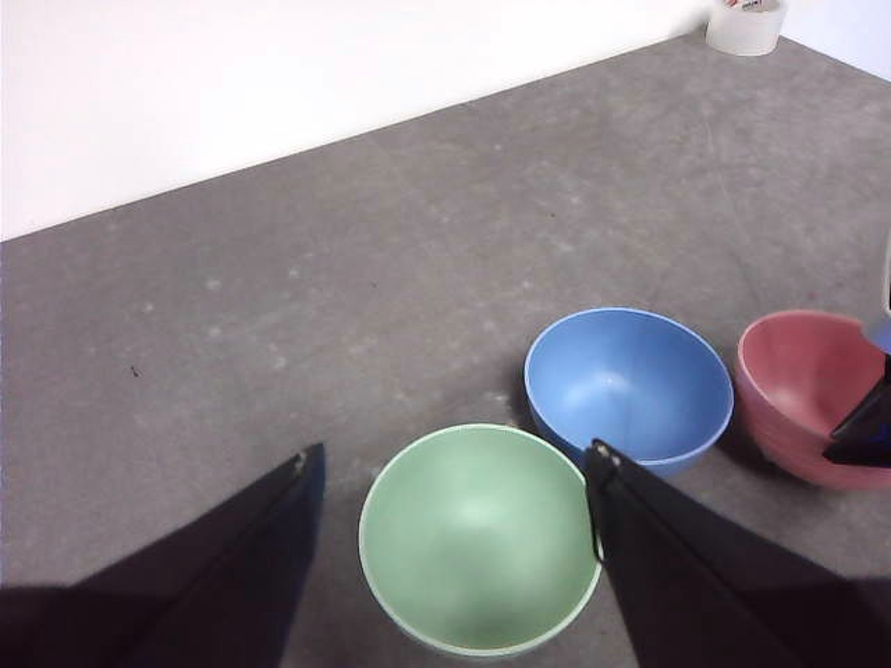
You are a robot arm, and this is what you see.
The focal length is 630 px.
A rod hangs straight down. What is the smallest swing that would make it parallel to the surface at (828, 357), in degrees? 23
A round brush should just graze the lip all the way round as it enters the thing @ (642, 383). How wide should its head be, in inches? 5
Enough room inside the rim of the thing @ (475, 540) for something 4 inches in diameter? yes
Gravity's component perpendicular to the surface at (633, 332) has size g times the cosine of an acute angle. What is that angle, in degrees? 66
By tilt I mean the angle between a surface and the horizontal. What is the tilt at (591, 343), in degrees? 67
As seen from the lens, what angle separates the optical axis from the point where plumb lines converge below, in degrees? 43
